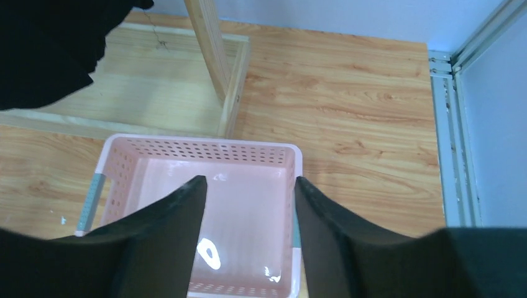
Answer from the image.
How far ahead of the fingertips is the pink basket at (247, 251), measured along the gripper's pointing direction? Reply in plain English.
6.4 cm forward.
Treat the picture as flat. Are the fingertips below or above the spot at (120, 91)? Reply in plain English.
In the picture, the fingertips are below the spot at (120, 91).
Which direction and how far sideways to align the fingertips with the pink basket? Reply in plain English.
Looks like 1.5 cm to the left.
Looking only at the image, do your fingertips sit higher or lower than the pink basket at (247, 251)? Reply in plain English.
In the image, the fingertips appear higher than the pink basket at (247, 251).
